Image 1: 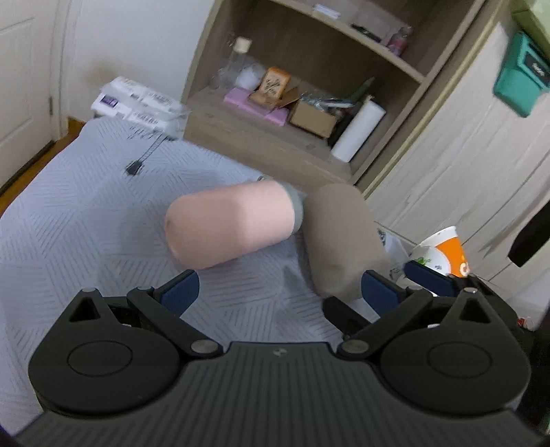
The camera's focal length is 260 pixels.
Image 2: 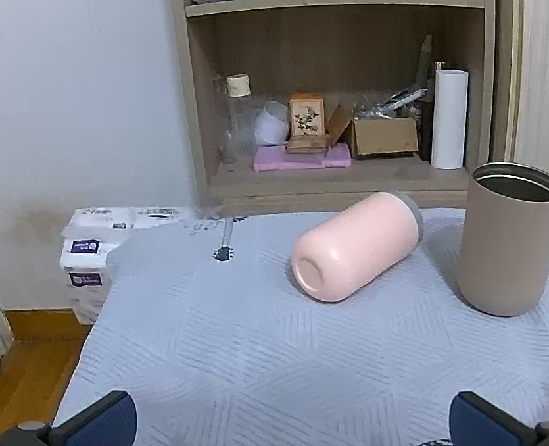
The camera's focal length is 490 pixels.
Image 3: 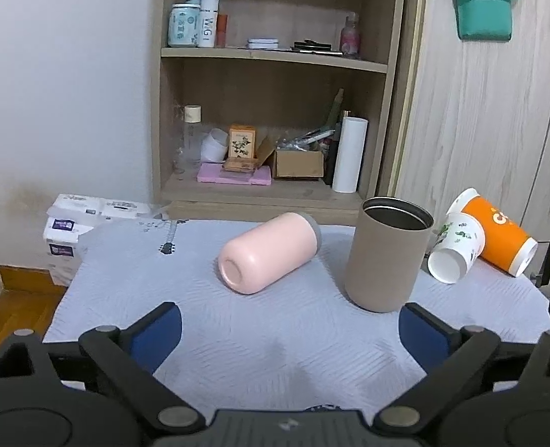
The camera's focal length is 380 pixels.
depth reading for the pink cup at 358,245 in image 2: 14.7 in.
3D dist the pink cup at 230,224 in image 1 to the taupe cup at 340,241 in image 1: 3.8 in.
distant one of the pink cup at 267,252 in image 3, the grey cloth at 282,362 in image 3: The pink cup.
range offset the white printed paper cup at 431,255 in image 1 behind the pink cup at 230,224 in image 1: 3.5 in.
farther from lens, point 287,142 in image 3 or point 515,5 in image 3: Point 287,142 in image 3.
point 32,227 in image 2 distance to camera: 51.0 in.
